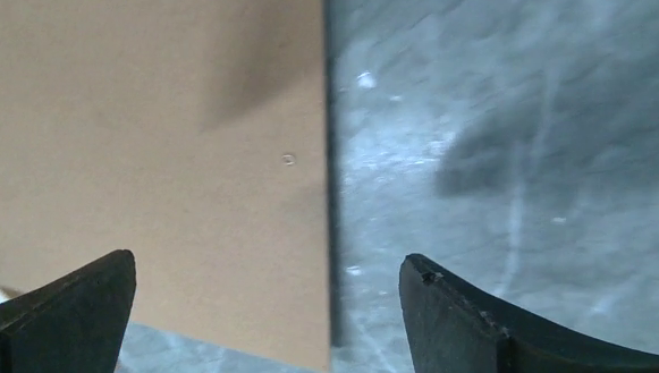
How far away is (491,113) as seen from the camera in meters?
0.149

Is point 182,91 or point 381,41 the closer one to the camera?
point 381,41

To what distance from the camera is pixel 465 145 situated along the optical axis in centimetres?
15.7

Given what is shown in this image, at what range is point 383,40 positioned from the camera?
0.148 meters

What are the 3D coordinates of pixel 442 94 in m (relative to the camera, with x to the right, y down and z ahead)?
(0.033, -0.027, 0.151)

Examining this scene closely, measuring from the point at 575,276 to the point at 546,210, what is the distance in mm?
27

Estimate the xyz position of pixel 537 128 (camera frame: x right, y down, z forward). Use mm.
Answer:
(59, -16, 147)

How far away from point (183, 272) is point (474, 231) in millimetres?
133

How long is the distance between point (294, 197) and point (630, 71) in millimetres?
111

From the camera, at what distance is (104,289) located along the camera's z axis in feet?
0.388

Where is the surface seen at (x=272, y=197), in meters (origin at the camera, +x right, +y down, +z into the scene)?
(-0.023, 0.005, 0.192)

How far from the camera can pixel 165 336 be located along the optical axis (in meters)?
0.277

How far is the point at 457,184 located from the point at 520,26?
0.169ft

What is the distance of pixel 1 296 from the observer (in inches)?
11.74

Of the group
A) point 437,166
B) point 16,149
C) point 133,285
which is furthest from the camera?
point 16,149

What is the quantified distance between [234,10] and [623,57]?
0.111m

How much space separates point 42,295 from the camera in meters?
0.098

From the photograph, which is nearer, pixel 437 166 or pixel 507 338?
pixel 507 338

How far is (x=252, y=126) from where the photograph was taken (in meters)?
0.178

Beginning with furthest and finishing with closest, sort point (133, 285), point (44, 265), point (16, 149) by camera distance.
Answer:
point (44, 265)
point (16, 149)
point (133, 285)

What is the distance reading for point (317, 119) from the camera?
0.168 metres

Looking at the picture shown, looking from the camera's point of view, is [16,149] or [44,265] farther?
[44,265]
